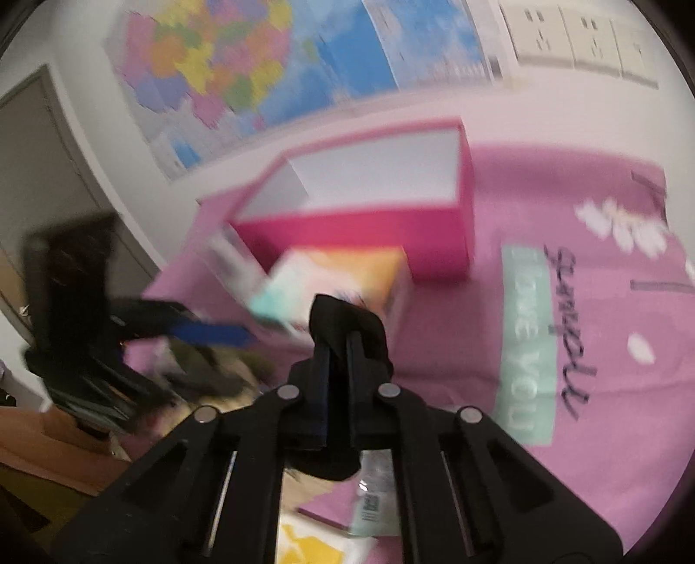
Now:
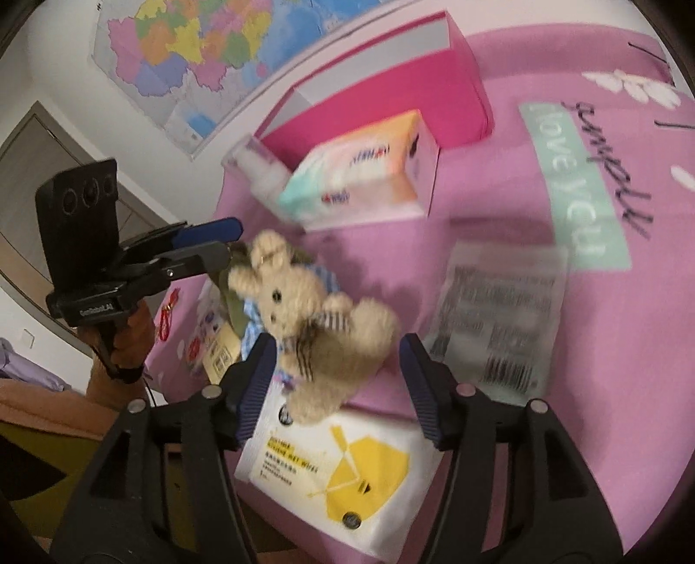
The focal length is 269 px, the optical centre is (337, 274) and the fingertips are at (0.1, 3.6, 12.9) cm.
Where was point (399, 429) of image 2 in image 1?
[337, 535]
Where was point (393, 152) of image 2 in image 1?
[370, 305]
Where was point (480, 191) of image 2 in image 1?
[440, 349]
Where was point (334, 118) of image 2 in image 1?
[319, 231]
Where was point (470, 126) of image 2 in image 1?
[449, 267]
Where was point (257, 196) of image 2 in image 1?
[227, 289]
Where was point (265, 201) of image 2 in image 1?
[234, 295]
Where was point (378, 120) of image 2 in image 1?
[362, 247]
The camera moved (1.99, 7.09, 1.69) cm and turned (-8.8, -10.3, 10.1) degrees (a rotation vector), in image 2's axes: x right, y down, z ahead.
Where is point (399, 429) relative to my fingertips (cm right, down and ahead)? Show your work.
In image 1: (337, 535)
Lens distortion: too large to triangulate
Estimated depth ~ 11.7 cm
Right of the camera ~ 3.1 cm
Down from the camera ~ 7.8 cm
Offset = (right, down, depth) - fingertips = (3.1, 7.8, 11.7) - (0.1, 3.6, 12.9) = (3.0, 4.2, -1.2) cm
Would the fingertips close on that exact spot? no
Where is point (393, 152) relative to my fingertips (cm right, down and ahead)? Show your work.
In image 1: (370, 305)
Lens distortion: too large to triangulate
Estimated depth ~ 16.5 cm
Right of the camera ~ 3.8 cm
Down from the camera ~ -8.2 cm
Offset = (right, down, depth) - fingertips = (3.8, -8.2, 16.5) - (0.1, 3.6, 12.9) = (3.7, -11.8, 3.6) cm
Would the fingertips close on that exact spot? no
